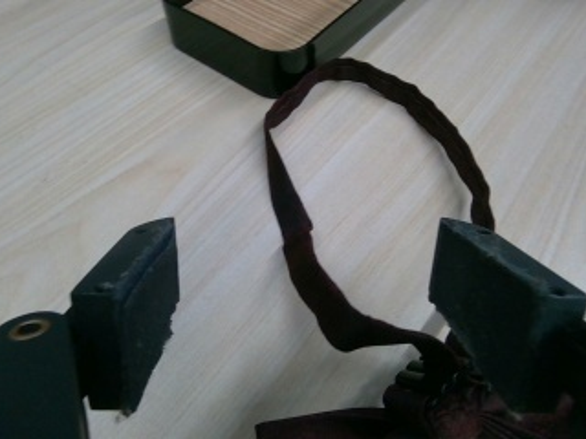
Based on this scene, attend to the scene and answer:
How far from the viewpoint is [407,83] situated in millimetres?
216

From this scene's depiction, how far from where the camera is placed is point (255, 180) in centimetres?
19.0

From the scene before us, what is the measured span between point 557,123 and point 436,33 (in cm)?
9.3

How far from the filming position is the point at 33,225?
16.9cm

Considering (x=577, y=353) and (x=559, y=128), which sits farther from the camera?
(x=559, y=128)

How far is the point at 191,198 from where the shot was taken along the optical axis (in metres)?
0.182

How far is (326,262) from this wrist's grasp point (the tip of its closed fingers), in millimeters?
58

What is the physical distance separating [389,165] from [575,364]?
14.0cm

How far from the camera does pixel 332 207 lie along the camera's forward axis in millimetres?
185

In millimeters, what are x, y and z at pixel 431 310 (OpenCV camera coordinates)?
(55, 37, 163)

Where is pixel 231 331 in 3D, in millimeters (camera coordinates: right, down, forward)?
(-24, 43, 151)

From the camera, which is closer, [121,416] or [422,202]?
[121,416]

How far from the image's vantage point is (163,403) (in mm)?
136

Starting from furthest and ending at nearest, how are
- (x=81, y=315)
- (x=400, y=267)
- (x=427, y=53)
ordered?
(x=427, y=53) > (x=400, y=267) > (x=81, y=315)

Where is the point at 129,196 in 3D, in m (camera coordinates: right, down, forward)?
(-0.076, -0.011, 0.180)

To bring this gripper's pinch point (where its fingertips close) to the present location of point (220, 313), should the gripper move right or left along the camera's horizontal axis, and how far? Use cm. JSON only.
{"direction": "left", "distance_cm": 3.2}

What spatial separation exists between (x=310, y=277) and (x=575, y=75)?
0.710ft

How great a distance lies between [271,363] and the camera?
147 mm

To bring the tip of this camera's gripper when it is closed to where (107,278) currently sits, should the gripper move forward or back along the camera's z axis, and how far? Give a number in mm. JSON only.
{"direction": "back", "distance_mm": 45}

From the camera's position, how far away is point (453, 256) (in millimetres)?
95

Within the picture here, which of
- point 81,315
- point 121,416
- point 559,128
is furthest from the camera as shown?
point 559,128

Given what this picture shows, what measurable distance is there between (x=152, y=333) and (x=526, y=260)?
77 mm

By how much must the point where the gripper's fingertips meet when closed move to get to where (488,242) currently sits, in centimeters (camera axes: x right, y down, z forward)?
(3.9, -0.3, -2.6)

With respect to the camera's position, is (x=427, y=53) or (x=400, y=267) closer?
(x=400, y=267)

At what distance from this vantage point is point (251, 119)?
210mm

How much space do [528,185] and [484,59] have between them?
9.8 centimetres
